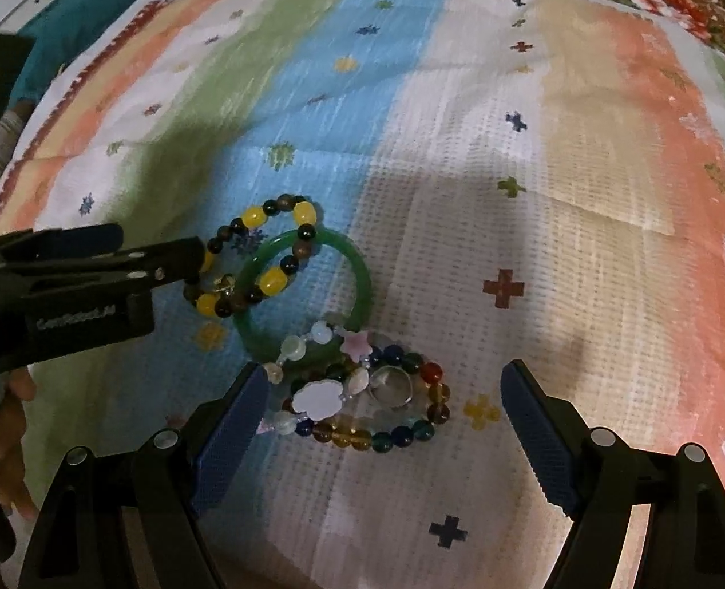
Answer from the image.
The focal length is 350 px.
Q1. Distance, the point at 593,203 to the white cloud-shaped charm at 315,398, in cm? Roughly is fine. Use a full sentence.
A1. The estimated distance from the white cloud-shaped charm at 315,398 to the point at 593,203 is 18 cm.

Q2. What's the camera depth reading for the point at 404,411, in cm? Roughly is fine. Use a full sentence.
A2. The point at 404,411 lies at roughly 15 cm from the camera.

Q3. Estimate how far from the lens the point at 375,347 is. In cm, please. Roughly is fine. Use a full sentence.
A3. The z-distance from the camera to the point at 375,347 is 16 cm.

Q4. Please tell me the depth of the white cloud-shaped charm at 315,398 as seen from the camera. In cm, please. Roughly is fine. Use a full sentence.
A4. The distance between the lens and the white cloud-shaped charm at 315,398 is 15 cm.

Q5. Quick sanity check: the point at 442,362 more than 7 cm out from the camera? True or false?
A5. true

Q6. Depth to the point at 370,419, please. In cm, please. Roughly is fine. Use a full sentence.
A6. In camera coordinates, the point at 370,419 has a depth of 15 cm.

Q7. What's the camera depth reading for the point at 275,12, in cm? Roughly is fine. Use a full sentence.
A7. In camera coordinates, the point at 275,12 has a depth of 30 cm.

